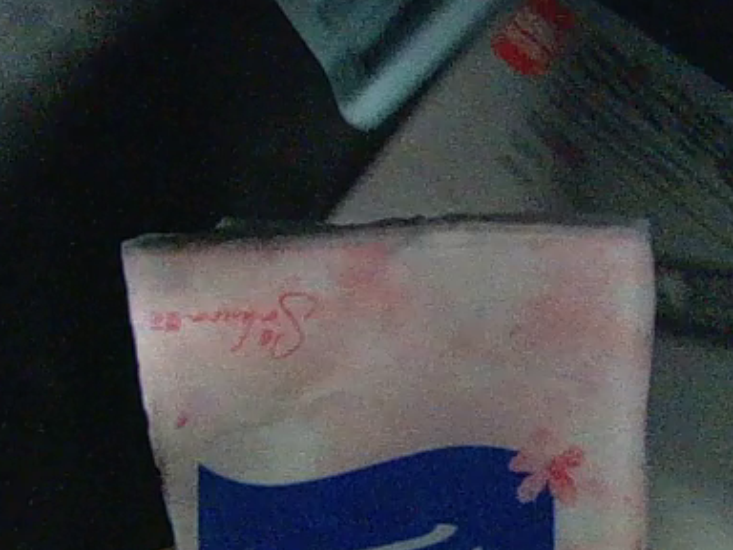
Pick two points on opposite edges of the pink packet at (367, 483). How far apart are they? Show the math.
Physical span ≈ 4.3 cm
Edges: (165, 483), (642, 483)
Span in the image = 642 - 165 = 477 px
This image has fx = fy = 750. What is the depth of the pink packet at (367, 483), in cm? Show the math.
Distance = focal length * physical span / span in the image = 750 * 4.3 / 477 = 6.8 cm
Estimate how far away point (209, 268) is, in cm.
6.5
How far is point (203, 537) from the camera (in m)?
0.066
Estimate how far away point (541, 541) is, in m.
0.066
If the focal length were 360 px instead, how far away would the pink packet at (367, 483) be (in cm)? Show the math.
Distance = focal length * physical span / span in the image = 360 * 4.3 / 477 = 3.2 cm
